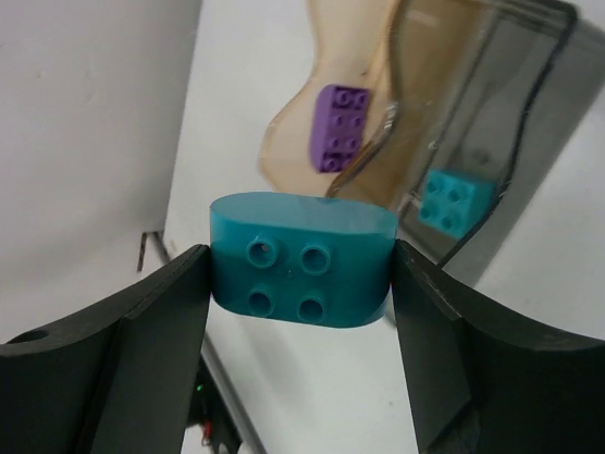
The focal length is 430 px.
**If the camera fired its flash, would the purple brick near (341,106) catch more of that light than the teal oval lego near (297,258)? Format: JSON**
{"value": "no"}

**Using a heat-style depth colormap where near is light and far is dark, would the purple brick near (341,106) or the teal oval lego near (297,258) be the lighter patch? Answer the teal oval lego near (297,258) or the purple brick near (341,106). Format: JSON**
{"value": "the teal oval lego"}

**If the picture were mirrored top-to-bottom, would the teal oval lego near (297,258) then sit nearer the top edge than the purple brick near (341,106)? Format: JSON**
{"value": "yes"}

